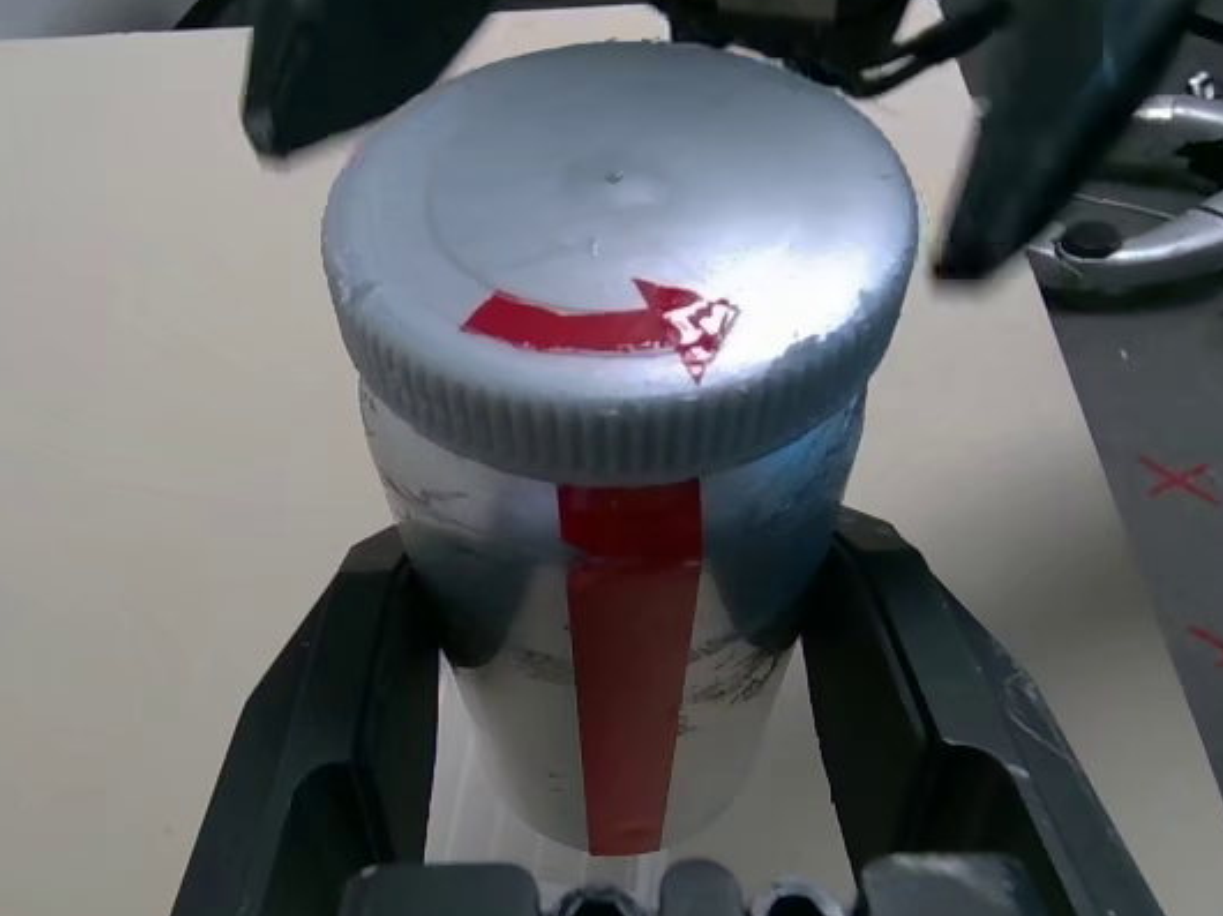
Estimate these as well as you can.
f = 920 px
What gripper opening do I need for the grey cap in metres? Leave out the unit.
0.049
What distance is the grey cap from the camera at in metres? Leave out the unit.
0.075
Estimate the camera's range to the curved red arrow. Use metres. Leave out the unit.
0.071
